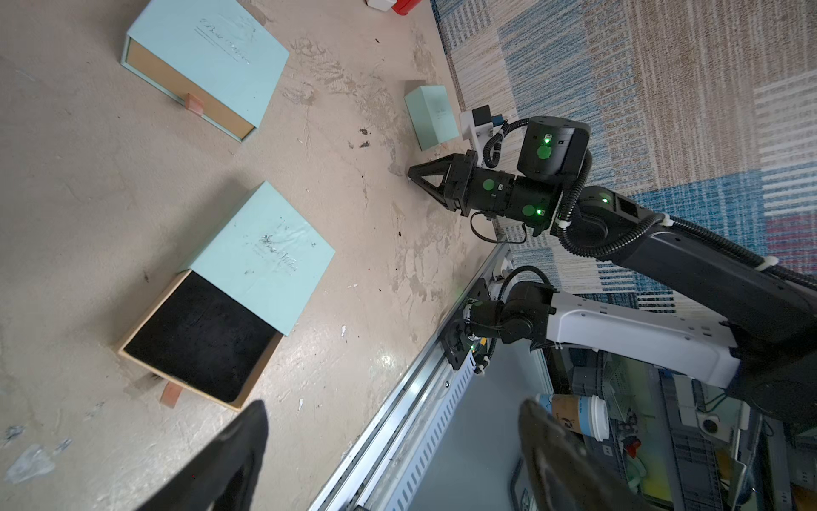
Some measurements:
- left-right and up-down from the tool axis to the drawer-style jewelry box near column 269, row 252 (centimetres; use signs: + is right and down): -10.2, 2.0
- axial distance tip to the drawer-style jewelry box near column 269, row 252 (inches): 5.7
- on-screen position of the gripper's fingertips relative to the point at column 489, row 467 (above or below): above
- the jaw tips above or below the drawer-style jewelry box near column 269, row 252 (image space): below
